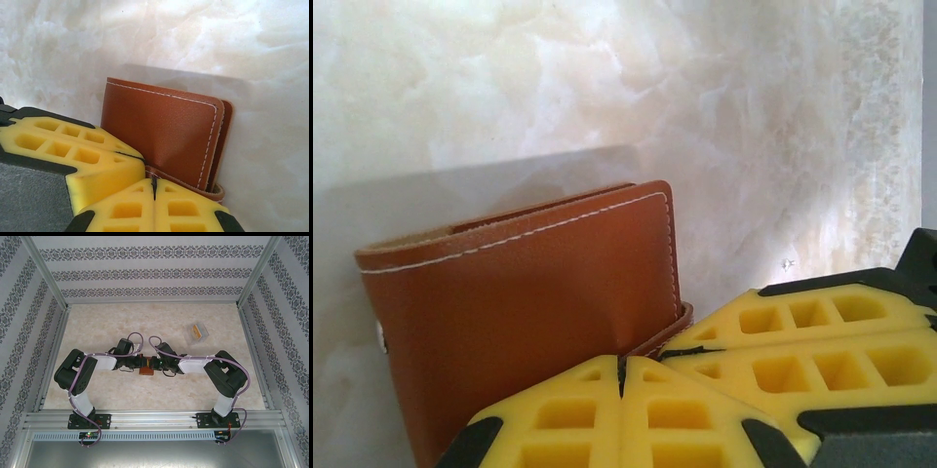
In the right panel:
offset to the card holder located at <527, 292>, gripper frame:
Left: 1.9 centimetres / up: 2.7 centimetres / back: 0.4 centimetres.
